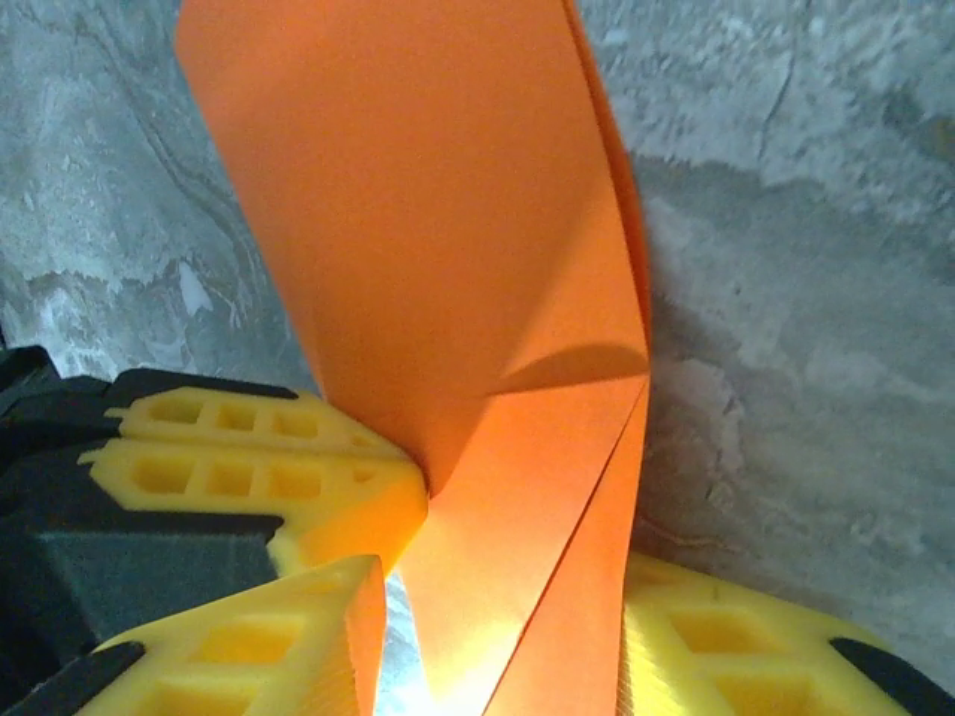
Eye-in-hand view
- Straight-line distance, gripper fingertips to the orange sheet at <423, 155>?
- 2.8 in
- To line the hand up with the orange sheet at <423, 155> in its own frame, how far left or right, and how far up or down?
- left: 0.4 in and up: 2.4 in
